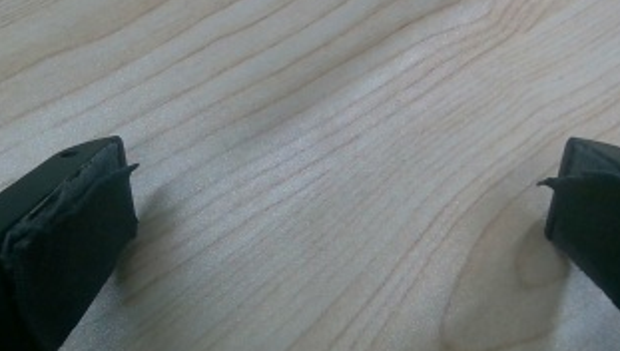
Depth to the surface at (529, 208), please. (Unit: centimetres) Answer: 10.8 centimetres from the camera.
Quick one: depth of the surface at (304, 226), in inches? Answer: 4.2 inches or so.
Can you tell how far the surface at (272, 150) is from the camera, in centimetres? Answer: About 11.2 centimetres from the camera.
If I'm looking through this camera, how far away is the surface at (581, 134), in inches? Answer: Looks like 4.5 inches.
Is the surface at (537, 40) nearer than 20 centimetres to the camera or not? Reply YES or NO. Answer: YES
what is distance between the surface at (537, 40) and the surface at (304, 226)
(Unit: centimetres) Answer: Estimated: 8.8 centimetres.
